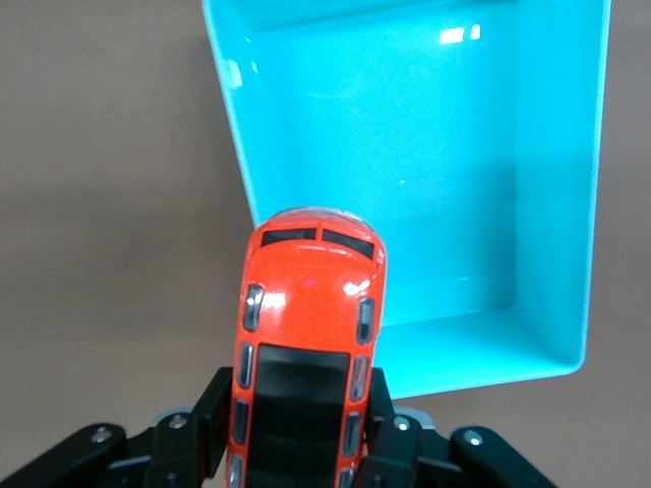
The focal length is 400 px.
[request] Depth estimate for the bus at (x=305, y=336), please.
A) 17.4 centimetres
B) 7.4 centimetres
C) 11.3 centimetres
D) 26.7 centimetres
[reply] C)
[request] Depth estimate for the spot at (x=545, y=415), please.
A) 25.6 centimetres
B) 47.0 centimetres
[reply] B)
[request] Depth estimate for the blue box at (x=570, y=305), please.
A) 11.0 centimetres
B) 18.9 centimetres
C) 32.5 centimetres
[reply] C)
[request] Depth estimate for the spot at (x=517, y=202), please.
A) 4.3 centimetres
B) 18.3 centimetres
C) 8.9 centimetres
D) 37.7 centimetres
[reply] D)
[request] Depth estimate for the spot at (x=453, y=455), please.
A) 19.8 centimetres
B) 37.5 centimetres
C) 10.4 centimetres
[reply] C)
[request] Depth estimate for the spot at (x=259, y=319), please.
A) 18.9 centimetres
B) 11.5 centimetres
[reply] B)
